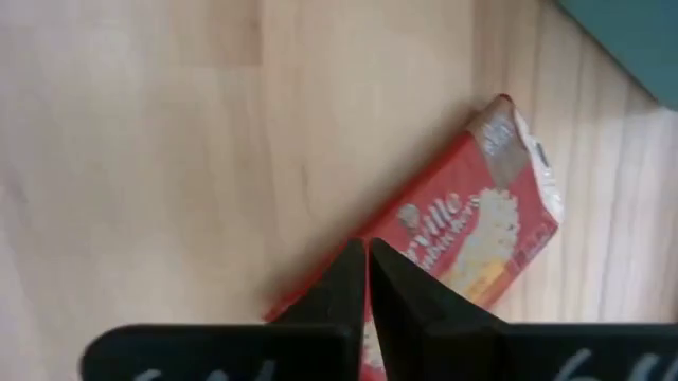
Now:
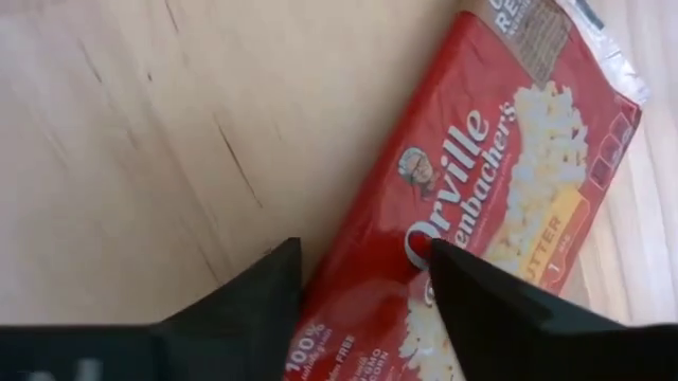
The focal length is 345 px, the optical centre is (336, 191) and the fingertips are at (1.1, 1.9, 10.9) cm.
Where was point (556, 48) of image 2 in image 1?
[516, 170]
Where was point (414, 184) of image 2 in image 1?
[403, 226]
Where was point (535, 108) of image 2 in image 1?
[491, 203]
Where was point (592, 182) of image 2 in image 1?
[513, 263]
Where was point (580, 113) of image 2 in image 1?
[517, 215]
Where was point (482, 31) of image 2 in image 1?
[474, 148]
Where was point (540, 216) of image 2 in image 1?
[474, 273]
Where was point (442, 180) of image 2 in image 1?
[421, 229]
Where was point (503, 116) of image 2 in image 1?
[471, 202]
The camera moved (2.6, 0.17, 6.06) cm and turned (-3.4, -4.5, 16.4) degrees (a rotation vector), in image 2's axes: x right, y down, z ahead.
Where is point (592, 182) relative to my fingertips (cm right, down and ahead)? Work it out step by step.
Same point in image 1: (513, 263)
Lens distortion: small
With the camera's turn undone = (513, 263) rotated by (3.4, 4.5, -16.4) degrees = (558, 186)
Disparity in x = 558 - 592 = -34 px
Pixels from centre = 558 - 336 = 222 px
Depth = (focal length * move right - pixels from centre * move ahead) / disparity = (345 * 2.6 - 222 * 6.06) / (-34) = (897 - 1345.32) / (-34) = -448.32 / (-34) = 13.2 cm
Right of the camera = (x - centre x) * depth / focal length = (592 - 336) * 13.2 / 345 = 9.8 cm
Down from the camera = (y - centre y) * depth / focal length = (182 - 191) * 13.2 / 345 = -0.3 cm
Offset = (right, down, depth) - fingertips = (9.8, -0.3, 13.2) - (1.1, 1.9, 10.9) = (8.7, -2.2, 2.3) cm
Would the fingertips close on that exact spot? no
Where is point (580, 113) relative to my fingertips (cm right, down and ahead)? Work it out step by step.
Same point in image 1: (517, 215)
Lens distortion: small
With the camera's turn undone = (517, 215) rotated by (3.4, 4.5, -16.4) degrees = (550, 137)
Disparity in x = 550 - 580 = -30 px
Pixels from centre = 550 - 336 = 214 px
Depth = (focal length * move right - pixels from centre * move ahead) / disparity = (345 * 2.6 - 214 * 6.06) / (-30) = (897 - 1296.84) / (-30) = -399.84 / (-30) = 13.3 cm
Right of the camera = (x - centre x) * depth / focal length = (580 - 336) * 13.3 / 345 = 9.4 cm
Down from the camera = (y - centre y) * depth / focal length = (113 - 191) * 13.3 / 345 = -3.0 cm
Offset = (right, down, depth) - fingertips = (9.4, -3.0, 13.3) - (1.1, 1.9, 10.9) = (8.3, -4.9, 2.4) cm
Would the fingertips close on that exact spot? no
